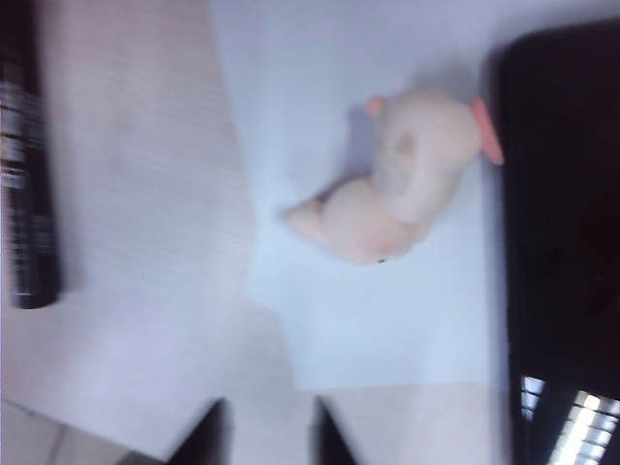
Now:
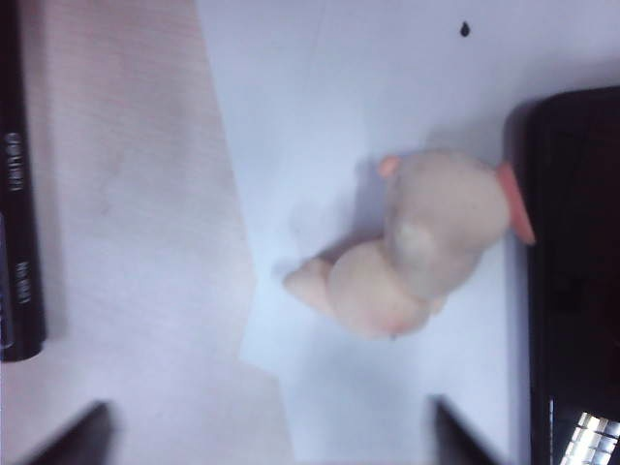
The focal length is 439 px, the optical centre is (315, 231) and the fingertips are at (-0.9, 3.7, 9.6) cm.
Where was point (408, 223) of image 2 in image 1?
[393, 151]
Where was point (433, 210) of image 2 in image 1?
[415, 138]
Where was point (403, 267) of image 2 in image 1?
[389, 194]
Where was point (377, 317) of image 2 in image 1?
[367, 241]
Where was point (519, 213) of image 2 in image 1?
[491, 138]
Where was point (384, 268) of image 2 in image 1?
[372, 197]
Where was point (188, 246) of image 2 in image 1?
[196, 195]
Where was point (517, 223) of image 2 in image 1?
[489, 146]
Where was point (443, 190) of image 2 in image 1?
[423, 119]
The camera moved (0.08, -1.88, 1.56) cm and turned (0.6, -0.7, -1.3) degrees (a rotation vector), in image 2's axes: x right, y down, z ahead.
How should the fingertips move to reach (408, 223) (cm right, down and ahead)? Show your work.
Match in image 1: (393, 151)
Lens distortion: small
With the camera's turn undone = (393, 151) rotated by (-0.6, 0.7, 1.3) degrees = (400, 157)
Parallax in y = 157 - 223 = -66 px
Pixels from centre = 157 - 231 = -74 px
Depth = (focal length * move down - pixels from centre * move ahead) / parallax = (439 * (-1.88) - (-74) * 1.56) / (-66) = (-825.32 - (-115.44)) / (-66) = -709.88 / (-66) = 10.8 cm
Right of the camera = (x - centre x) * depth / focal length = (408 - 315) * 10.8 / 439 = 2.3 cm
Down from the camera = (y - centre y) * depth / focal length = (223 - 231) * 10.8 / 439 = -0.2 cm
From the fingertips = (right, down, depth) - fingertips = (2.3, -0.2, 10.8) - (-0.9, 3.7, 9.6) = (3.2, -3.9, 1.2) cm
Would the fingertips close on that exact spot? no
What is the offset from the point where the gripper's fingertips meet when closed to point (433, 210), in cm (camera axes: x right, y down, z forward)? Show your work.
Match in image 1: (415, 138)
Lens distortion: small
With the camera's turn undone = (415, 138) rotated by (-0.6, 0.7, 1.3) degrees = (422, 145)
Parallax in y = 145 - 210 = -65 px
Pixels from centre = 145 - 231 = -86 px
Depth = (focal length * move down - pixels from centre * move ahead) / parallax = (439 * (-1.88) - (-86) * 1.56) / (-65) = (-825.32 - (-134.16)) / (-65) = -691.16 / (-65) = 10.6 cm
Right of the camera = (x - centre x) * depth / focal length = (433 - 315) * 10.6 / 439 = 2.8 cm
Down from the camera = (y - centre y) * depth / focal length = (210 - 231) * 10.6 / 439 = -0.5 cm
From the fingertips = (right, down, depth) - fingertips = (2.8, -0.5, 10.6) - (-0.9, 3.7, 9.6) = (3.7, -4.2, 1.0) cm
Would the fingertips close on that exact spot? no
